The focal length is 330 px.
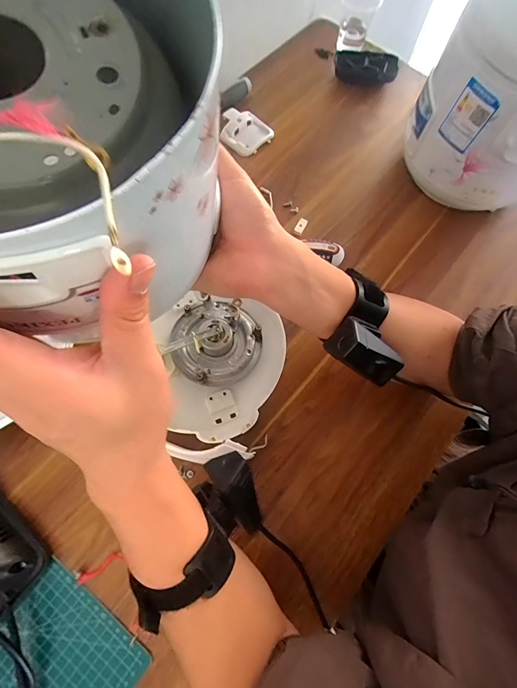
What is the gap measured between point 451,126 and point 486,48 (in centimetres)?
7.2

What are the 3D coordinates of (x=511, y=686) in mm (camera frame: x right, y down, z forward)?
(124, 169, 161)

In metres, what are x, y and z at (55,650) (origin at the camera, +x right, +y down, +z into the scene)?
(-0.195, 0.294, 0.313)

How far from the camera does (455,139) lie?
0.402 meters

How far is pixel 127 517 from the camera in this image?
18.9cm

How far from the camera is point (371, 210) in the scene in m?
0.488

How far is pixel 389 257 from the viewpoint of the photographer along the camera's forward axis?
0.459m

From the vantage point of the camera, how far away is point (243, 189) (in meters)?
0.249

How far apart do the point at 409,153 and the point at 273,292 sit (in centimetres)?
37.4

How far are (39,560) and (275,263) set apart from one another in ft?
1.230

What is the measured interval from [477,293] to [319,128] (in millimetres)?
368

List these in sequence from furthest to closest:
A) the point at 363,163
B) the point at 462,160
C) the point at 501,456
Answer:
the point at 363,163 → the point at 462,160 → the point at 501,456

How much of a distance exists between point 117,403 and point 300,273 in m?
0.170

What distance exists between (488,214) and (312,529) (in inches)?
19.74

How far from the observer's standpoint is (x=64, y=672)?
1.010 feet

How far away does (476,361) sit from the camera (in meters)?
0.286

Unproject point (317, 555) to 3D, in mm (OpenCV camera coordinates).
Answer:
(62, 224, 346)

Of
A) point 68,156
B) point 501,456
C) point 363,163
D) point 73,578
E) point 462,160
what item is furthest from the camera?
point 363,163

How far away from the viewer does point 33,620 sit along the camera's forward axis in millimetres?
320

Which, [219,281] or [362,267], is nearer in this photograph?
[219,281]

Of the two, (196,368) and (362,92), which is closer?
(196,368)

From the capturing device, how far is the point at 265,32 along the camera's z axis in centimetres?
76.4

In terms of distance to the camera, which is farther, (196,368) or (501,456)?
(196,368)
